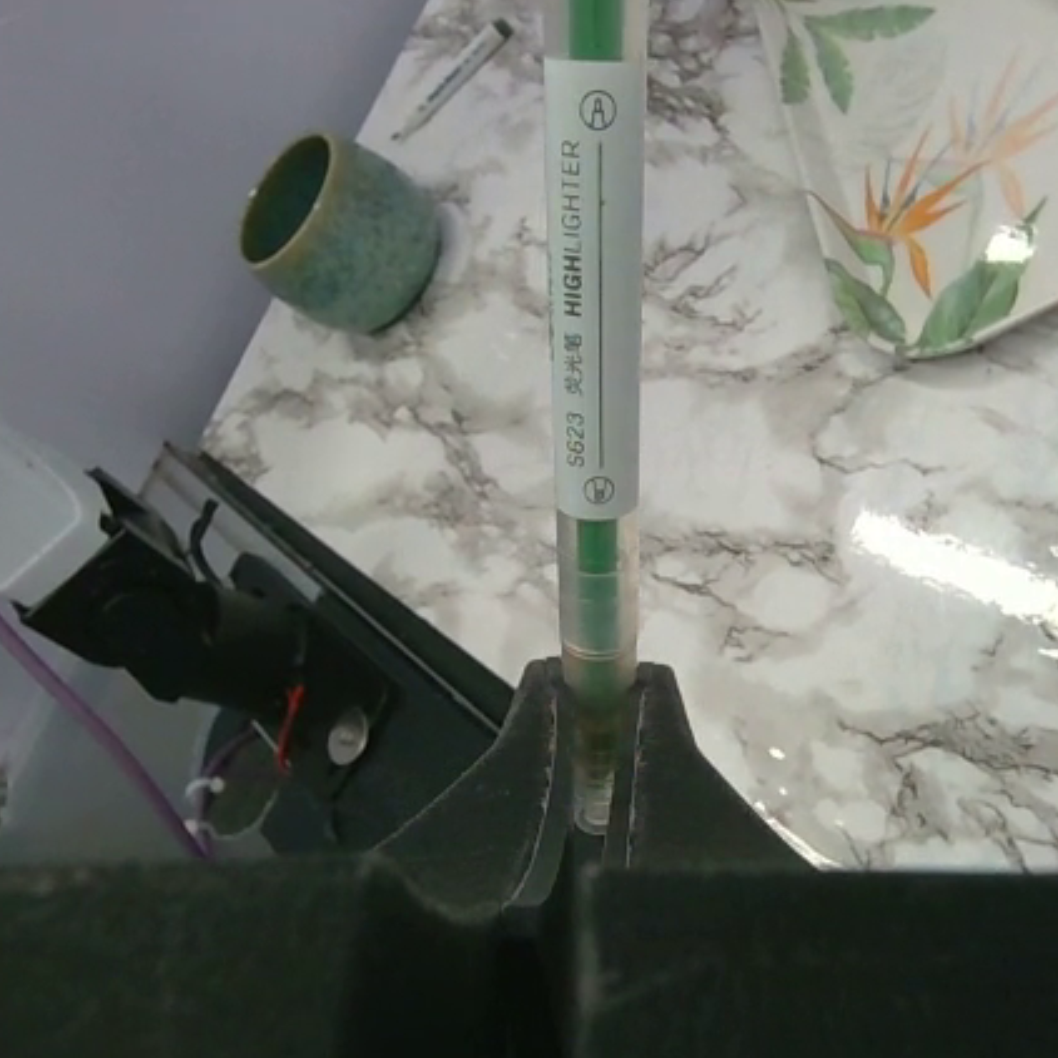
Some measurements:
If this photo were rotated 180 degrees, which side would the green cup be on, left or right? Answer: right
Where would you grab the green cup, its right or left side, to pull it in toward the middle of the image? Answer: right
